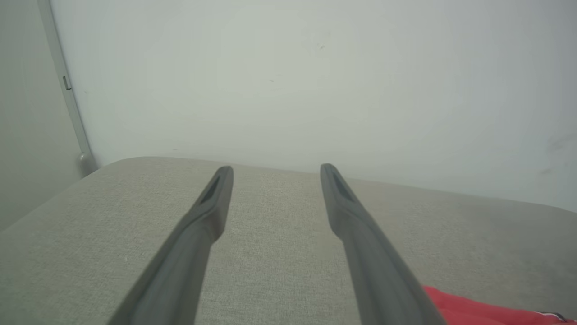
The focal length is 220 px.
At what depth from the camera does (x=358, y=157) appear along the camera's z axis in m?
0.65

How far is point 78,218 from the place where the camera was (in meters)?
0.29

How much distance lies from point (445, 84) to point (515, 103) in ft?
0.68

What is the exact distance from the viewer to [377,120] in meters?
0.60

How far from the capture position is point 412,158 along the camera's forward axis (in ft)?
2.09

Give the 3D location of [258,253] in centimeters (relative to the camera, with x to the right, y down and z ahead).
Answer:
(-3.6, 12.1, 27.0)

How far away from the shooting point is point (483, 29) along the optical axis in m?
0.50

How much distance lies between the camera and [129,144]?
0.68 meters

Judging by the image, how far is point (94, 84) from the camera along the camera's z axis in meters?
0.61

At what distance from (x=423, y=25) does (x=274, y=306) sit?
629mm

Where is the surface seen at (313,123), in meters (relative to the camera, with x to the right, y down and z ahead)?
(0.072, -0.084, 0.611)

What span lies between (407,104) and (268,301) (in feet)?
1.84

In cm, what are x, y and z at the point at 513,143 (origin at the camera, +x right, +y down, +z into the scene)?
(64.1, -3.0, 60.3)

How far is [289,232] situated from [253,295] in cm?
9.8

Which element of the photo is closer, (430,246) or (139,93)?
(430,246)

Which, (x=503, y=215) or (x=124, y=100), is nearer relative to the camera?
(x=503, y=215)

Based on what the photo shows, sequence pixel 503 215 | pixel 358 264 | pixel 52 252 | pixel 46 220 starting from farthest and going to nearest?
pixel 503 215 → pixel 46 220 → pixel 52 252 → pixel 358 264

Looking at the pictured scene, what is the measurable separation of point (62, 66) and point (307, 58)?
66.9 cm

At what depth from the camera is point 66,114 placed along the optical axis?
2.006 feet

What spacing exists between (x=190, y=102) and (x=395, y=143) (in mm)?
583

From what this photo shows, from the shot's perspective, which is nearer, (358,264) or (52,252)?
(358,264)

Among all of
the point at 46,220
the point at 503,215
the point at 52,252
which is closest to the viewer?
the point at 52,252

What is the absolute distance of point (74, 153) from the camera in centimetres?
65.3
